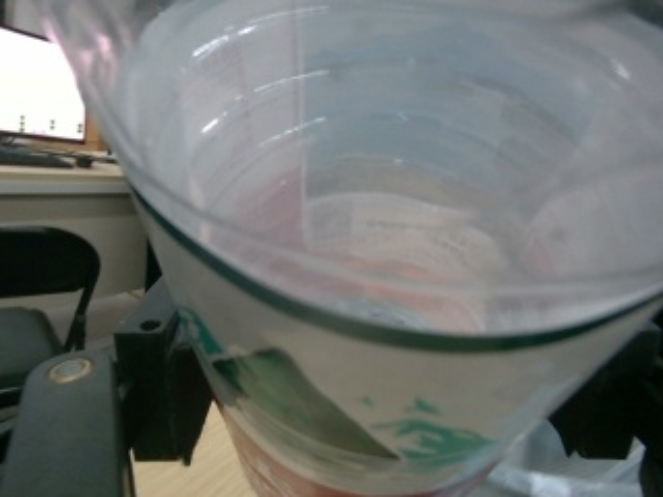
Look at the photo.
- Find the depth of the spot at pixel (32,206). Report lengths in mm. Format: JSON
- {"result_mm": 1399}
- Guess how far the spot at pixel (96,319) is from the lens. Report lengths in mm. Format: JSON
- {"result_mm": 1770}
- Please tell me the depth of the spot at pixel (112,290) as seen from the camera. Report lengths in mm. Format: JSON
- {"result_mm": 1778}
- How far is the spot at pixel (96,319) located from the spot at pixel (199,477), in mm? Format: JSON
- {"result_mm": 1518}
